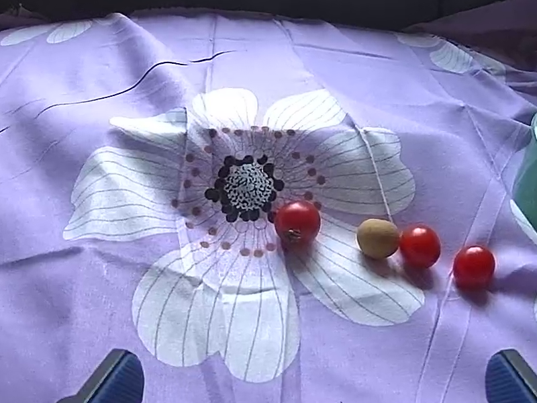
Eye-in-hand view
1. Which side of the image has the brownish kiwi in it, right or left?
Right.
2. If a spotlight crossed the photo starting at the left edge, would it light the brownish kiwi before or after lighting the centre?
After.
